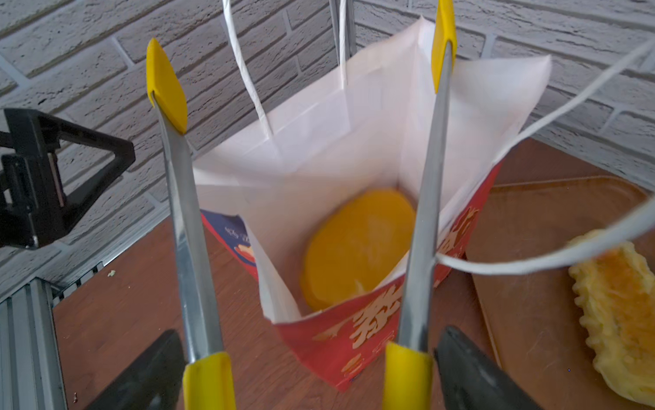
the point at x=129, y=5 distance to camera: 39 cm
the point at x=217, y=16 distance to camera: 49 cm
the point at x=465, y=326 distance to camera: 35 cm
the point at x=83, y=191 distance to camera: 17 cm
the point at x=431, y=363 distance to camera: 8 cm
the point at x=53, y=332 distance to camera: 43 cm
